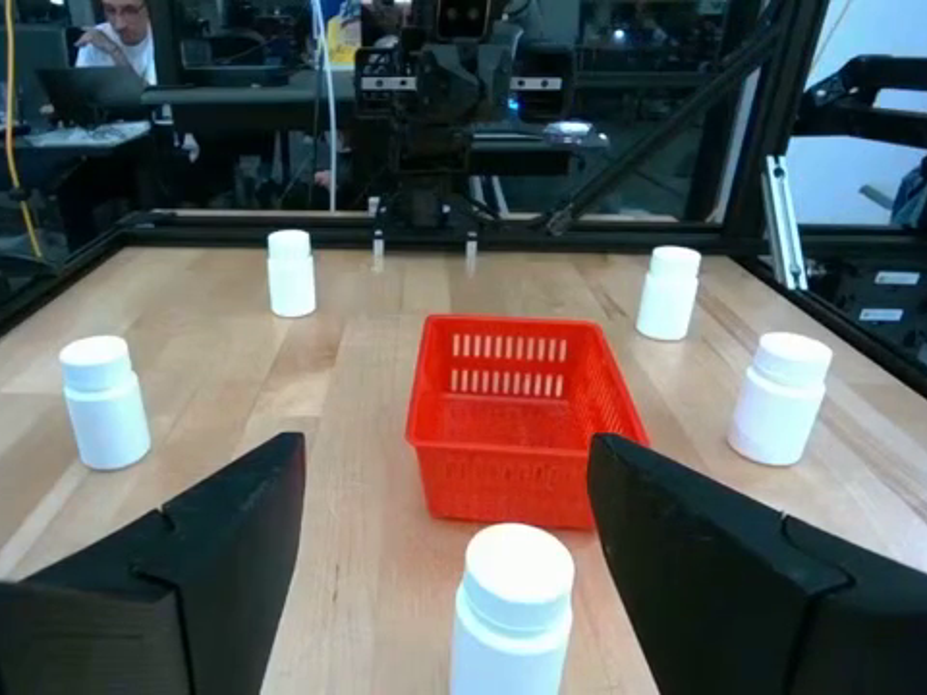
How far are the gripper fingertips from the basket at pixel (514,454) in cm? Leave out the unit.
21

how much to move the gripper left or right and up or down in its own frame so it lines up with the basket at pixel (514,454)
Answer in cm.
6 to the right, 9 down

